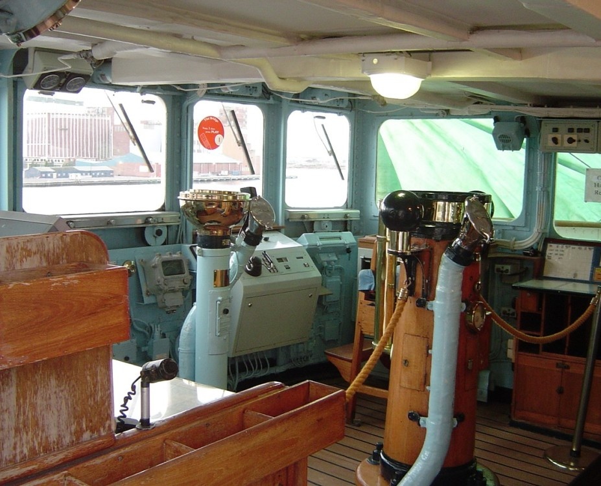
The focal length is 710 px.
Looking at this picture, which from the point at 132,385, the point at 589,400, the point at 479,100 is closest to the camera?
the point at 132,385

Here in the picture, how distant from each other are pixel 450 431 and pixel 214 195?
181cm

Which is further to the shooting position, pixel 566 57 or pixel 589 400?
pixel 589 400

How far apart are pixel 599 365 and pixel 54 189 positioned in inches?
160

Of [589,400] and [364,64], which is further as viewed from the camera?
[589,400]

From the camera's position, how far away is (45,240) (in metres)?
1.52

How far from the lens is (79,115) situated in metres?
4.95

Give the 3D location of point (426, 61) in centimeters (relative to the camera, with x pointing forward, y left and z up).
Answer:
(369, -66, 94)

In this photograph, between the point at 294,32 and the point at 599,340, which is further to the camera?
the point at 599,340

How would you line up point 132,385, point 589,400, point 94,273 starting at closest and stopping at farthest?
point 94,273 < point 132,385 < point 589,400

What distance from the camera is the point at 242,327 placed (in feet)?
18.1

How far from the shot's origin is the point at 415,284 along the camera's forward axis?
377 cm

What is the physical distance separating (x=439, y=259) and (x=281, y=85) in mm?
1313

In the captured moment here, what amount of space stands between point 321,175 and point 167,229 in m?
1.97

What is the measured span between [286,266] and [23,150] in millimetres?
2207

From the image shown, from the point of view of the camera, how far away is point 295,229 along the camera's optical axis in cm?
670

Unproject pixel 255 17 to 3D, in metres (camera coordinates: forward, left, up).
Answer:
(2.90, 0.19, 0.92)

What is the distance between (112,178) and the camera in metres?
5.22

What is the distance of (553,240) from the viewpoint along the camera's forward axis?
5934 mm

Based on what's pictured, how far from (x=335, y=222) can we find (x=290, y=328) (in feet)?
4.74

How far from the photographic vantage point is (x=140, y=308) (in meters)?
5.32

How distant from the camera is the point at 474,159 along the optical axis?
6750 mm

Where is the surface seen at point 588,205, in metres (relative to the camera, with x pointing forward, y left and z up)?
(6.07, -2.47, 0.32)
